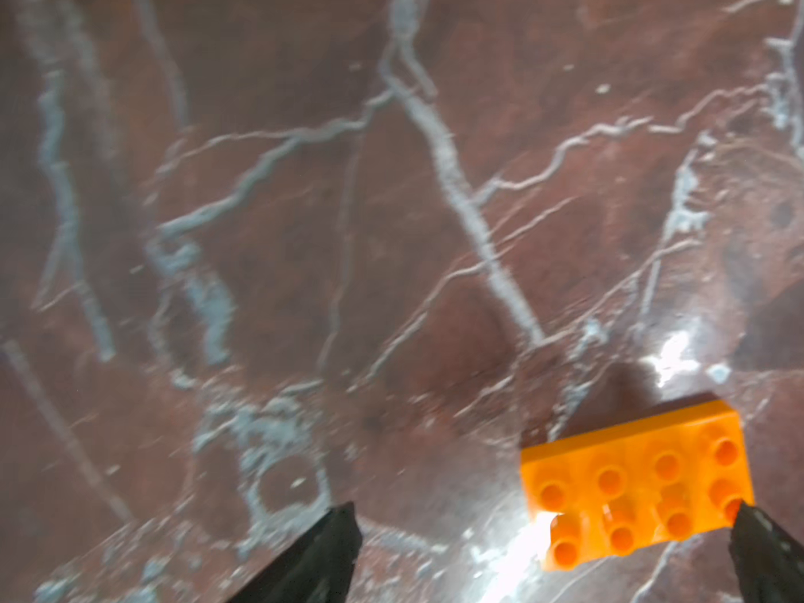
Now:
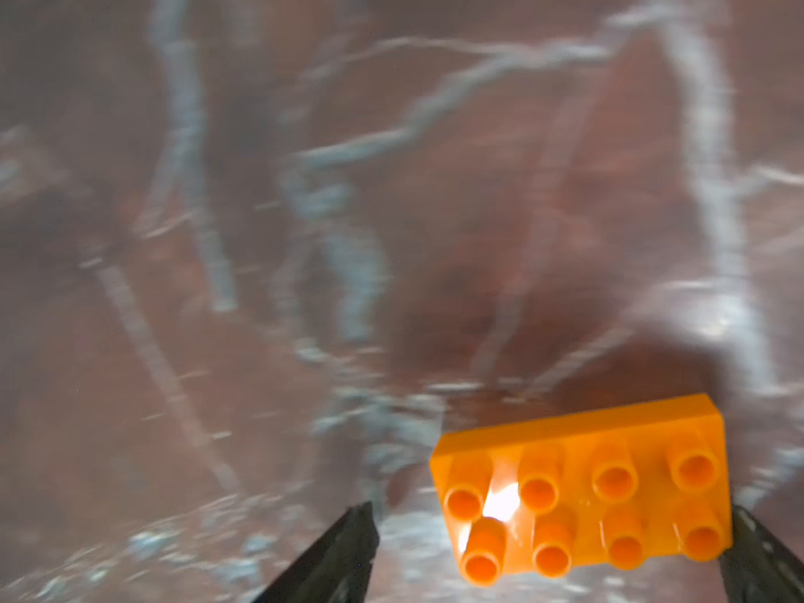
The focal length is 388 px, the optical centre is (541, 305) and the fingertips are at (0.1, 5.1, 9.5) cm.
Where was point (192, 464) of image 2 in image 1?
[88, 503]
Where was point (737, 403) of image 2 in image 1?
[524, 356]
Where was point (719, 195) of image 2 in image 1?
[466, 204]
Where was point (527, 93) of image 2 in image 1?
[317, 158]
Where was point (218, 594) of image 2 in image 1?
out of view
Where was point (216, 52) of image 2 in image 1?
[89, 165]
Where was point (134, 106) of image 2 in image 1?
[27, 212]
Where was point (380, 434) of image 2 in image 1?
[250, 439]
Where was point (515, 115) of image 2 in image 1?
[312, 174]
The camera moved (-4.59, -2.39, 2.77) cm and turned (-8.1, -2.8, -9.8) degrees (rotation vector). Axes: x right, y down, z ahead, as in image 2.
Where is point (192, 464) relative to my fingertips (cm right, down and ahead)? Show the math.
Match in image 1: (88, 503)
Lens distortion: small
Without the rotation = (88, 503) rotated by (8.1, 2.8, 9.8) degrees = (129, 361)
Disparity in y = 361 - 464 = -103 px
Pixels from centre = 361 - 305 = 56 px
Depth = (focal length × move down - pixels from centre × move ahead) / disparity = (388 × (-2.39) - 56 × 2.77) / (-103) = (-927.32 - 155.12) / (-103) = -1082.44 / (-103) = 10.5 cm
Right of the camera ≈ -9.5 cm
Down from the camera ≈ 4.0 cm
From the fingertips = (right, down, depth) - fingertips = (-9.5, 4.0, 10.5) - (0.1, 5.1, 9.5) = (-9.6, -1.1, 1.0) cm
If I closed now, would that point be between the fingertips? no
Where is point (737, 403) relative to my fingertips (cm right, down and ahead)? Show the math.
Match in image 1: (524, 356)
Lens distortion: small
Without the rotation = (524, 356) rotated by (8.1, 2.8, 9.8) degrees = (539, 299)
Disparity in x = 539 - 737 = -198 px
Pixels from centre = 539 - 541 = -2 px
Depth = (focal length × move right - pixels from centre × move ahead) / disparity = (388 × (-4.59) - (-2) × 2.77) / (-198) = (-1780.92 - (-5.54)) / (-198) = -1775.38 / (-198) = 9.0 cm
Right of the camera ≈ 4.5 cm
Down from the camera ≈ 2.1 cm
From the fingertips = (right, down, depth) - fingertips = (4.5, 2.1, 9.0) - (0.1, 5.1, 9.5) = (4.4, -3.0, -0.5) cm
If I closed now, would that point be between the fingertips? no
